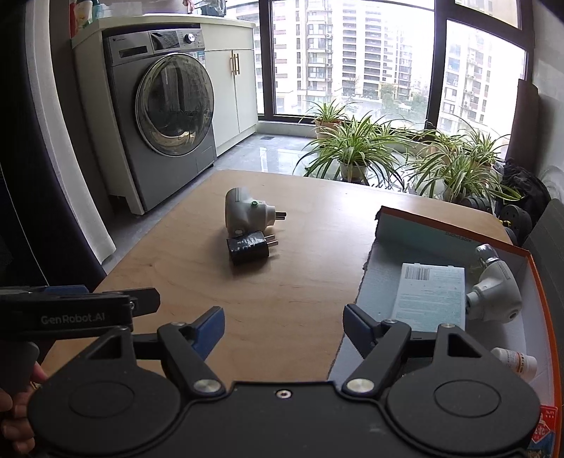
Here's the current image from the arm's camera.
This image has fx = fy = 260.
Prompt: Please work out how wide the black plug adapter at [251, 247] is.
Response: 0.032 m

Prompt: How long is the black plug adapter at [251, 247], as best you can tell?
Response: 0.060 m

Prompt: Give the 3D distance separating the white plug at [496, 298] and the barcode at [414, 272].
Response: 0.095 m

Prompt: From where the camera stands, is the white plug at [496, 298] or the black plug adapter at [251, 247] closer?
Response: the white plug

